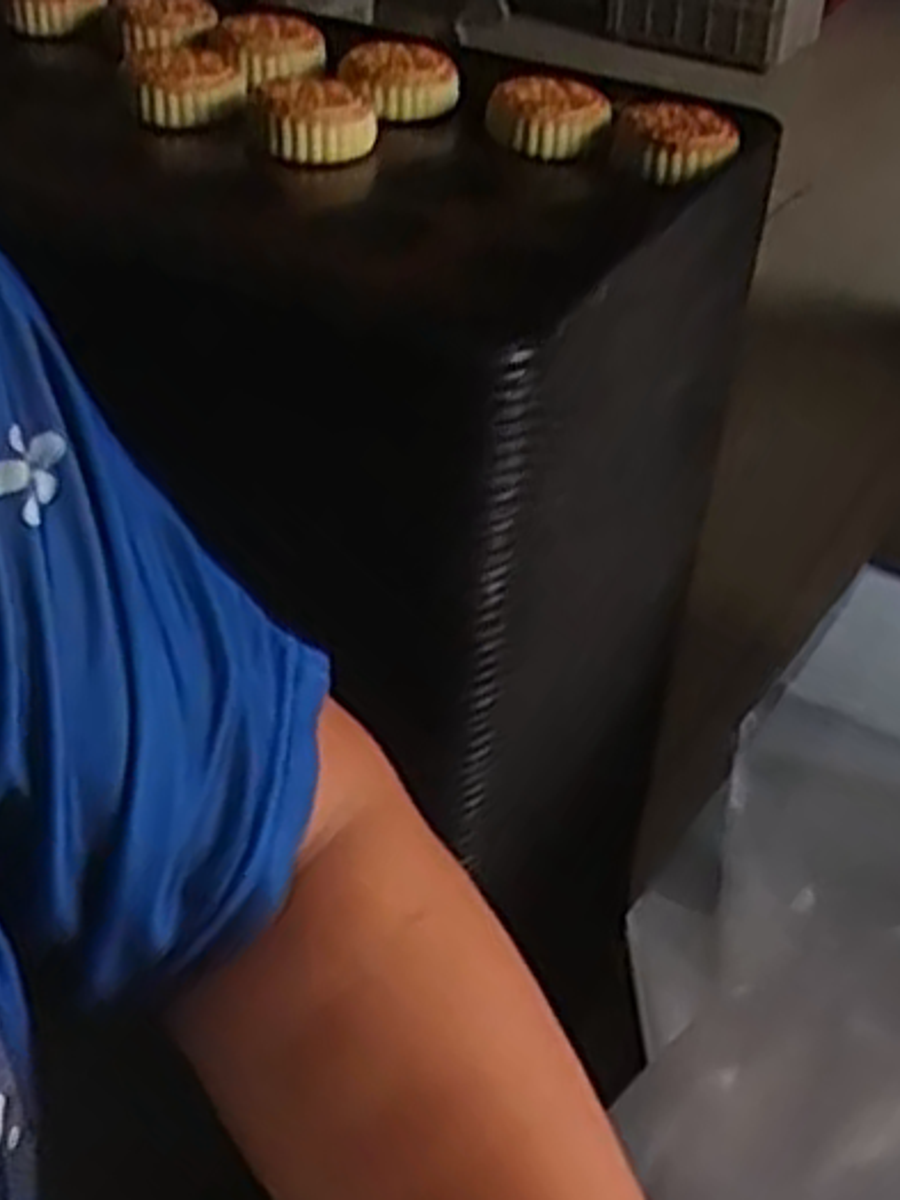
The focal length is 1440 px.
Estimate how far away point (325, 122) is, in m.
0.87
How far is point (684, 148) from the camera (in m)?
0.88
